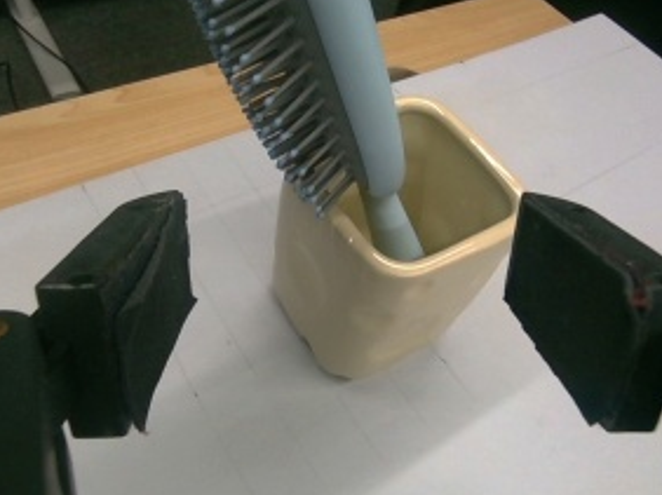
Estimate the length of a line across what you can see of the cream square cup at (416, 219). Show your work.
Real size ≈ 12.3 cm
Endpoints: (289, 316), (497, 159)
Apparent size = √((497 - 289)² + (316 - 159)²) = 261 px
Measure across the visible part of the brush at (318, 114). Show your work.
Real size ≈ 4.1 cm
Endpoints: (253, 130), (390, 97)
Apparent size = √((390 - 253)² + (130 - 97)²) = 141 px
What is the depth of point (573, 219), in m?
0.094
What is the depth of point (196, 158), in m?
0.331
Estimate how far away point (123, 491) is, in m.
0.220
